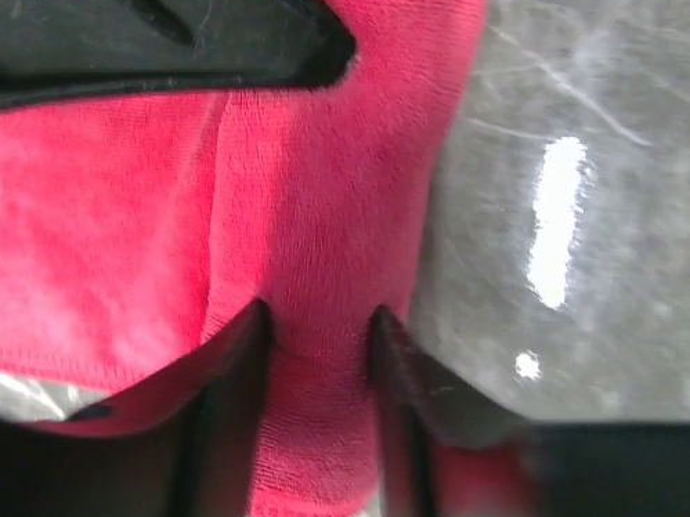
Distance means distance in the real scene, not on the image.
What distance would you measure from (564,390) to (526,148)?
0.256 ft

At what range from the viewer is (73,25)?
108 millimetres

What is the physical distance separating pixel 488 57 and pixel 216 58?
7.5 centimetres

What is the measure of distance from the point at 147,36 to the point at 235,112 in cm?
2.5

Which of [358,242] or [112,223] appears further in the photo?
[112,223]

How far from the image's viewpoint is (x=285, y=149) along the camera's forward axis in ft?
0.40

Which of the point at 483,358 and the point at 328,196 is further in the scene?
the point at 483,358

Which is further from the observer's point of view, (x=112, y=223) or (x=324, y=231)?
(x=112, y=223)

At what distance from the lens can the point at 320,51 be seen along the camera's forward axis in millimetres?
117

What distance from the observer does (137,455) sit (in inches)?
2.19

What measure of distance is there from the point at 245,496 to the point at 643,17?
152 millimetres

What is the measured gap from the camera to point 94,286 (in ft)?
0.52

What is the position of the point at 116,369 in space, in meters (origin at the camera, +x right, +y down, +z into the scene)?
(-0.071, 0.034, 0.167)

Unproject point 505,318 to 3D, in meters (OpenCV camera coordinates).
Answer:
(0.050, 0.019, 0.169)

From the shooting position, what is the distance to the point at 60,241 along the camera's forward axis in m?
0.15

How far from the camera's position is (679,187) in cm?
14.9

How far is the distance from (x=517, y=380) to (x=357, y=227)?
0.09 m

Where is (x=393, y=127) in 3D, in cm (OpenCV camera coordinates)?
(1.1, -2.9, 11.8)

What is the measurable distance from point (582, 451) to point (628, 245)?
5.57 inches

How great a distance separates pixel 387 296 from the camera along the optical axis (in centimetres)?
13.6

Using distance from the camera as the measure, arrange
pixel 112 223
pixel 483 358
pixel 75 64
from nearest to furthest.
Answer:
pixel 75 64 → pixel 112 223 → pixel 483 358

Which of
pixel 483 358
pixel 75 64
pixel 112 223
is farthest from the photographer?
pixel 483 358

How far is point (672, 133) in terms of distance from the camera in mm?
145
